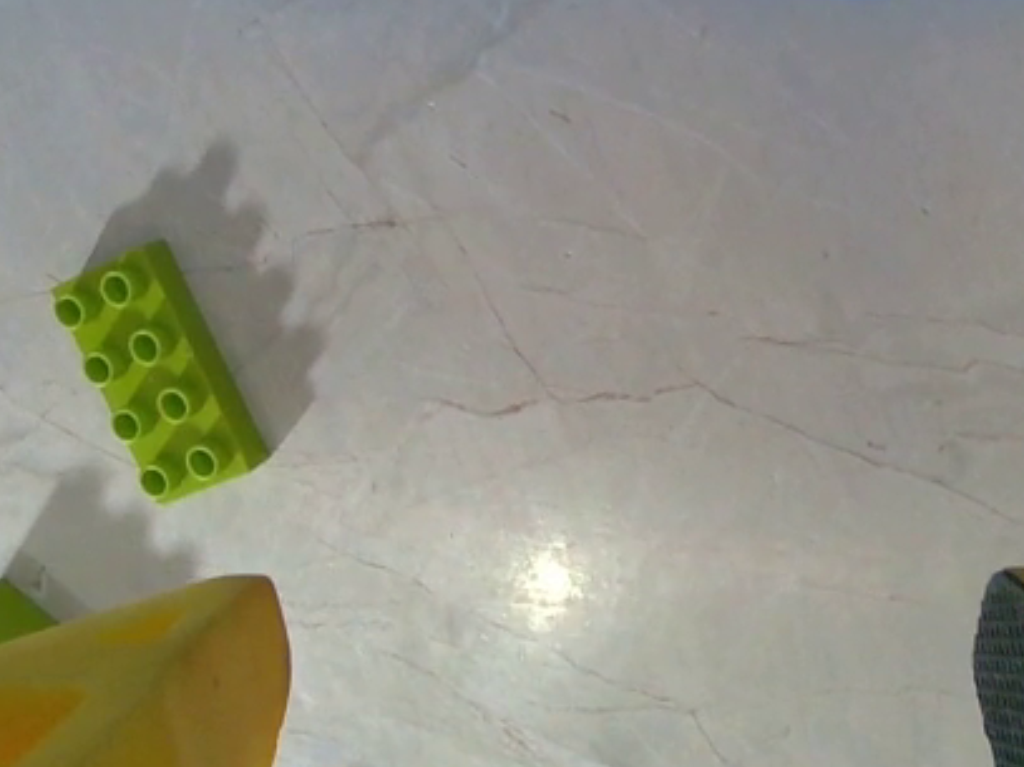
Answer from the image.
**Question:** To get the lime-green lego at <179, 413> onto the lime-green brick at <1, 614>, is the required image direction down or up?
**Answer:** down

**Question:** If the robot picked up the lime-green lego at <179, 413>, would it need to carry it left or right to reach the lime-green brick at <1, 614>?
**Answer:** left

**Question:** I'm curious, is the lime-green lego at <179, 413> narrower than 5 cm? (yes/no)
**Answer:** yes

